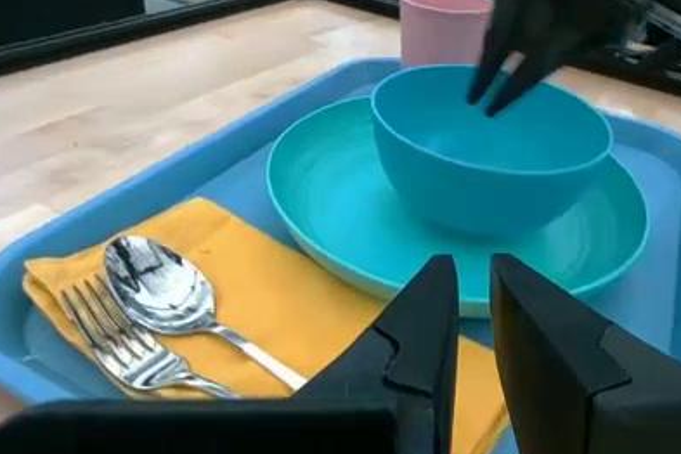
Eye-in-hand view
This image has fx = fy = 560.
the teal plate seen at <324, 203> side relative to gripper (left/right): Left
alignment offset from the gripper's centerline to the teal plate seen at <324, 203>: 7.3cm left / 9.4cm down
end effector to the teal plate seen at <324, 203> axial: 25.8cm
